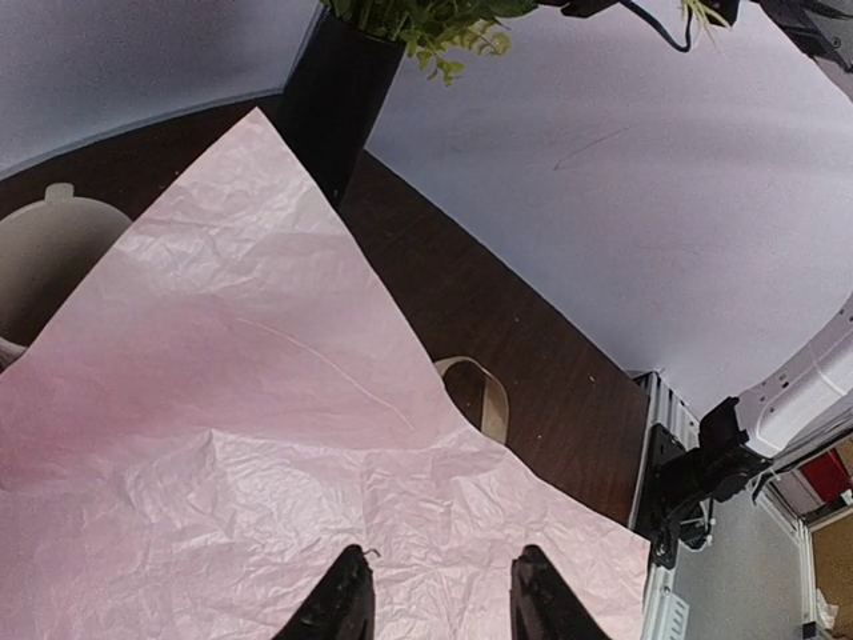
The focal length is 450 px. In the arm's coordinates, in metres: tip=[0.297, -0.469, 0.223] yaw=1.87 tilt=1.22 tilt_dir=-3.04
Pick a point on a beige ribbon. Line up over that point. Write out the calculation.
Beige ribbon: pixel (496, 403)
Going straight down, the gripper lands at: (282, 620)
Offset right in the picture ≈ 0.165 m
Offset up in the picture ≈ 0.215 m
Picture right, in the arm's axes = (cos(yaw), sin(yaw)) = (cos(1.87), sin(1.87)) = (-0.295, 0.956)
Picture up, in the arm's axes = (-sin(yaw), cos(yaw)) = (-0.956, -0.295)
Move = offset right * picture right + offset up * picture up = 0.165 * (-0.295, 0.956) + 0.215 * (-0.956, -0.295) = (-0.254, 0.094) m
Goal = tip + move = (0.297, -0.469) + (-0.254, 0.094) = (0.043, -0.375) m
Distance to move = sqrt((-0.254)^2 + 0.094^2) = 0.271 m
Already lined up (within 0.02 m)? 0.271 >= 0.02, so no
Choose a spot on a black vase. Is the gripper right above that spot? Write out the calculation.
Black vase: pixel (344, 70)
Going straight down, the gripper lands at: (282, 620)
Offset right in the picture ≈ -0.076 m, after correcting for the viewing angle (in raw pixels, the point is right of the landing spot)
Offset up in the picture ≈ 0.313 m
Picture right, in the arm's axes = (cos(yaw), sin(yaw)) = (cos(1.87), sin(1.87)) = (-0.295, 0.956)
Picture up, in the arm's axes = (-sin(yaw), cos(yaw)) = (-0.956, -0.295)
Move = offset right * picture right + offset up * picture up = -0.076 * (-0.295, 0.956) + 0.313 * (-0.956, -0.295) = (-0.277, -0.165) m
Goal = tip + move = (0.297, -0.469) + (-0.277, -0.165) = (0.020, -0.634) m
Distance to move = sqrt((-0.277)^2 + (-0.165)^2) = 0.322 m
Lined up (within 0.02 m)? 0.322 >= 0.02, so no
